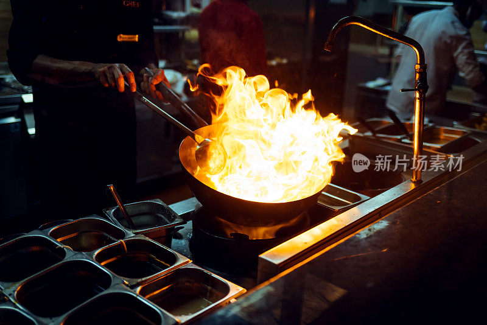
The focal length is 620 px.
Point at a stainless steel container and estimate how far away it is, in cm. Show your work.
Position in the image: (62, 287)
Endpoints: (18, 302), (108, 272)
Size in the image = √((108 - 18)² + (302 - 272)²) = 95 px
True size ≈ 16.7 cm
Distance = focal length × true size / size in the image = 620 × 16.7 / 95 = 109.0 cm
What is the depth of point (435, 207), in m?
1.250
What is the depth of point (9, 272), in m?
1.148
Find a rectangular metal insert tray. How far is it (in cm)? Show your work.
Position in the image: (139, 260)
Endpoints: (92, 257), (190, 261)
Size in the image = √((190 - 92)² + (261 - 257)²) = 98 px
True size ≈ 18.7 cm
Distance = focal length × true size / size in the image = 620 × 18.7 / 98 = 118.3 cm
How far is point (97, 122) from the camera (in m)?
1.793
